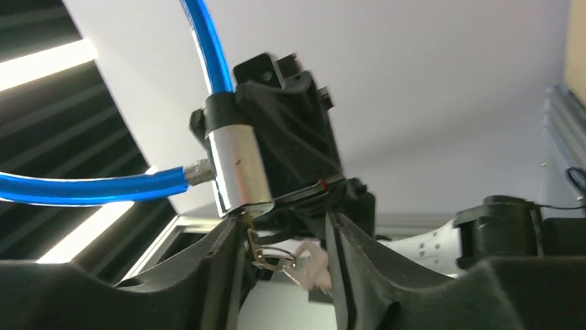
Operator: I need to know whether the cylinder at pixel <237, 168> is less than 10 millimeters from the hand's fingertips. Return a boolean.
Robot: false
